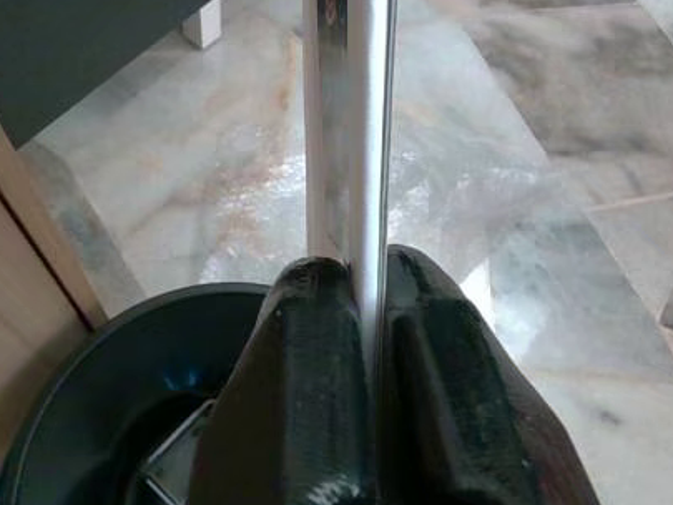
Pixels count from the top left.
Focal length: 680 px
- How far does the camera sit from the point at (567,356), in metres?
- about 0.841 metres
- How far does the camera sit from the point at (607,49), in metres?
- about 1.057 metres
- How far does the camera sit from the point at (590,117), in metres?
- about 0.998 metres
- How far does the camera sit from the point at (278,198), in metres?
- about 0.876 metres
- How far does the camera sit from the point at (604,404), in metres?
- about 0.821 metres
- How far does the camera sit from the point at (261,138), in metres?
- about 0.910 metres
